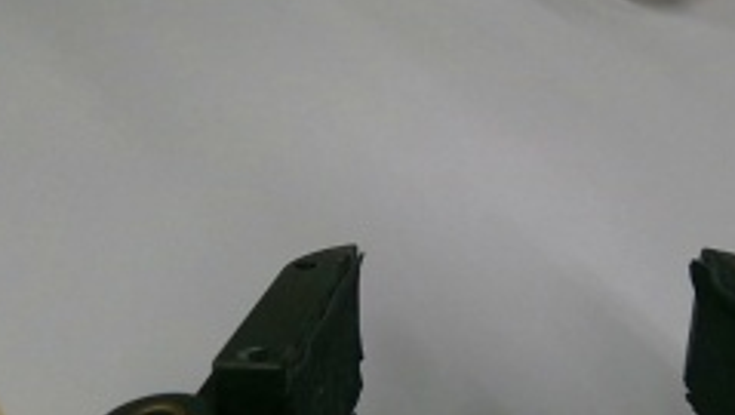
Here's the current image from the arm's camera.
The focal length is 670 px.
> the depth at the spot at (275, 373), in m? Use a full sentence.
The camera is separated from the spot at (275, 373) by 0.069 metres.
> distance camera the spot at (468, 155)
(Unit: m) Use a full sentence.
The camera sees the spot at (468, 155) at a depth of 0.183 metres.
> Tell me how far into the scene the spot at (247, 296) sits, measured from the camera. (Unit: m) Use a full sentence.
In this image, the depth of the spot at (247, 296) is roughly 0.155 metres.
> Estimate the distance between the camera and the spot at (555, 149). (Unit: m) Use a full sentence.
The spot at (555, 149) is at a depth of 0.185 metres.
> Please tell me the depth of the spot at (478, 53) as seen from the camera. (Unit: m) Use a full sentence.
The z-distance from the camera to the spot at (478, 53) is 0.212 metres.
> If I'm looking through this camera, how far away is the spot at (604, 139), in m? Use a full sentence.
Seen from the camera, the spot at (604, 139) lies at a depth of 0.187 metres.
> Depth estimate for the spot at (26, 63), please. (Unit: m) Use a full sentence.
From where the picture was taken, the spot at (26, 63) is about 0.210 metres away.
